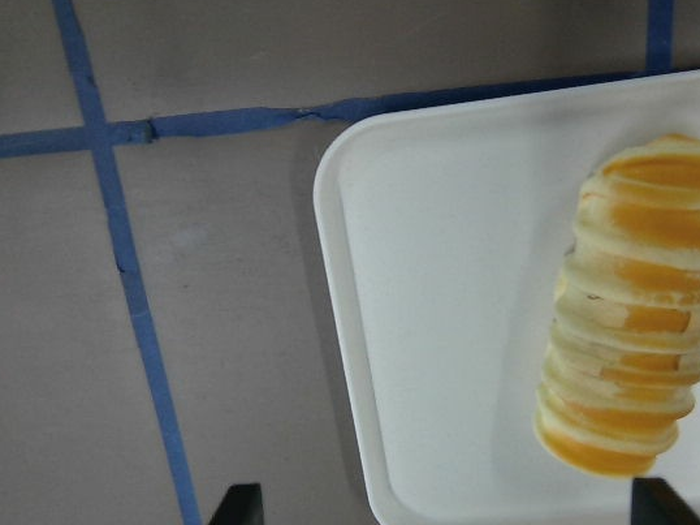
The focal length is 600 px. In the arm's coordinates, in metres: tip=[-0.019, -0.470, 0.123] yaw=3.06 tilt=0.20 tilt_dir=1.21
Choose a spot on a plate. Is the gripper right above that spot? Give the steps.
Plate: at (445, 203)
Where the gripper would land: (439, 324)
Error right in the image ≈ 0.002 m
Error up in the image ≈ 0.057 m
Image right, in the arm's axes = (cos(yaw), sin(yaw)) = (cos(3.06), sin(3.06)) = (-0.997, 0.082)
Image up, in the arm's axes = (-sin(yaw), cos(yaw)) = (-0.082, -0.997)
Move = error right · image right + error up · image up = 0.002 · (-0.997, 0.082) + 0.057 · (-0.082, -0.997) = (-0.007, -0.057) m
New position = tip + move = (-0.019, -0.470) + (-0.007, -0.057) = (-0.026, -0.527) m
Distance to move = √((-0.007)² + (-0.057)²) = 0.057 m
Lined up (within 0.02 m)? 0.057 ≥ 0.02, so no
